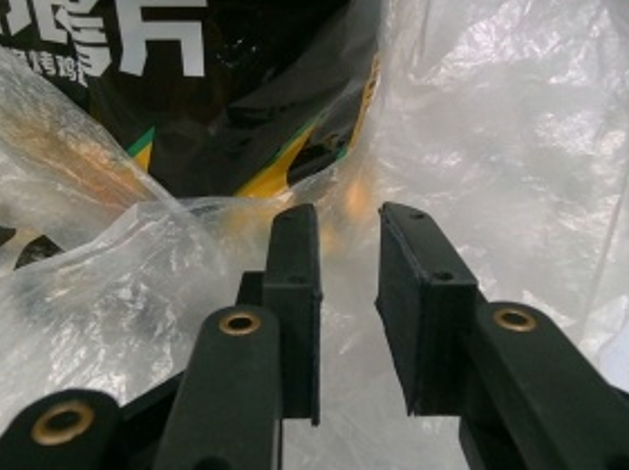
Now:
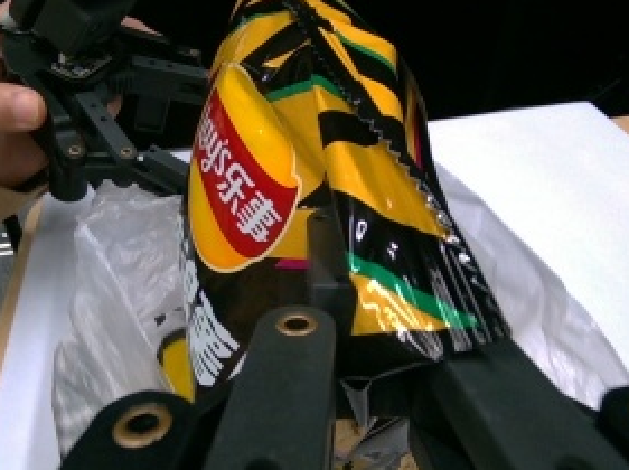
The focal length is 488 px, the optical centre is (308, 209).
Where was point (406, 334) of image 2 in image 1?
moved
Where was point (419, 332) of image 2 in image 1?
moved
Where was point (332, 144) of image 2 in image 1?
moved
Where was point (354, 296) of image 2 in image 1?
moved
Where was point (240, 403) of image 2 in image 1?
on the gripper
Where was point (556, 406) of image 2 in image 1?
on the gripper
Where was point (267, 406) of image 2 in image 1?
on the gripper
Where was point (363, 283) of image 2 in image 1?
moved
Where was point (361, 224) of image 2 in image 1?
moved
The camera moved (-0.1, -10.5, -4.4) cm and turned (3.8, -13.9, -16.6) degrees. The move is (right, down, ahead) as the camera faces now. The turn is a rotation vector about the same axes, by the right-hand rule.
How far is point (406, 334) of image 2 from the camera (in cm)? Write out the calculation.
Match in image 1: it moved, so can't triangulate
Depth ≈ 7.0 cm
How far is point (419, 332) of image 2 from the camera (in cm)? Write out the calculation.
Match in image 1: it moved, so can't triangulate
Depth ≈ 7.0 cm
